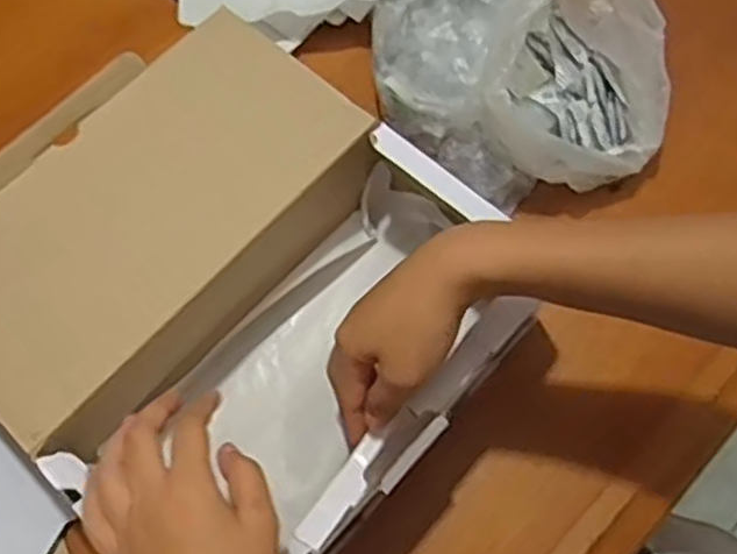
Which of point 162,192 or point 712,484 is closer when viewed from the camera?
point 162,192

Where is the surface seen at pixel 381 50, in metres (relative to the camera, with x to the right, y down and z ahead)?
(0.010, -0.168, 0.594)

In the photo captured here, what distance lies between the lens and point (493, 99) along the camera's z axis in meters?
0.514

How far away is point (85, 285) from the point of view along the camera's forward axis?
1.643ft

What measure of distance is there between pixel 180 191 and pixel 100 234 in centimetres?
5.7

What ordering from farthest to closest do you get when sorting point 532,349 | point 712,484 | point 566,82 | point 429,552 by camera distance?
1. point 712,484
2. point 532,349
3. point 566,82
4. point 429,552

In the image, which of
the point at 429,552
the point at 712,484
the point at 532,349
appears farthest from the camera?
the point at 712,484

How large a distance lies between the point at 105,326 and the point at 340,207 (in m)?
0.172

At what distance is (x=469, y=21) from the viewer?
558mm

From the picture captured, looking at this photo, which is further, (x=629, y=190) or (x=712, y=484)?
(x=712, y=484)

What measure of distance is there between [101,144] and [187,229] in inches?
3.09

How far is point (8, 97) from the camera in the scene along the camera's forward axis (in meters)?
0.616

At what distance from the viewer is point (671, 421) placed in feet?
1.982

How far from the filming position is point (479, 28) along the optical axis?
0.555m

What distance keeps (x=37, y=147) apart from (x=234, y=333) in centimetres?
17.8

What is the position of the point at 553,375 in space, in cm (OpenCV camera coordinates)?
(12.5, 6.6, 55.9)

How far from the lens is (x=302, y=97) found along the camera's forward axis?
52.0 centimetres

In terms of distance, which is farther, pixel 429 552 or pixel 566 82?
pixel 566 82

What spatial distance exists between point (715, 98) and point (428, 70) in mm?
216

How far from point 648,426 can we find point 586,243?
278mm

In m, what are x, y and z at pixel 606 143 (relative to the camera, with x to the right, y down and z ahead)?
(0.168, -0.095, 0.574)

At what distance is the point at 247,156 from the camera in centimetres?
52.4

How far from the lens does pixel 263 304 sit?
57.4 cm
